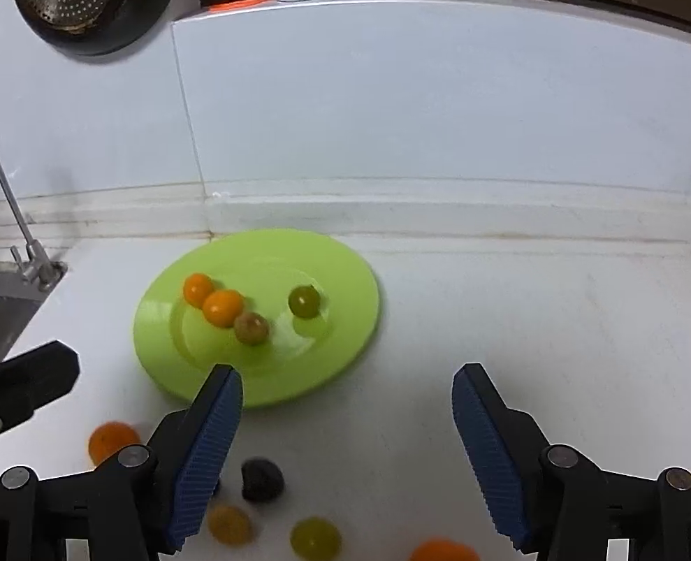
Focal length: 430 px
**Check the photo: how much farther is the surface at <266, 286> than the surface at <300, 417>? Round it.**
10 cm

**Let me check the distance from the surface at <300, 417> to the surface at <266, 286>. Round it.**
14 cm

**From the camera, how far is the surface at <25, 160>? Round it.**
45 cm

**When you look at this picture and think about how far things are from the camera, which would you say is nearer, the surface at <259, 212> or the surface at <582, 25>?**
the surface at <582, 25>

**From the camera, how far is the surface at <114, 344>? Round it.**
36 cm

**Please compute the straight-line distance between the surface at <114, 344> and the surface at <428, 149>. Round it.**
36 cm

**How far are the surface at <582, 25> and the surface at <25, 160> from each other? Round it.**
68 cm

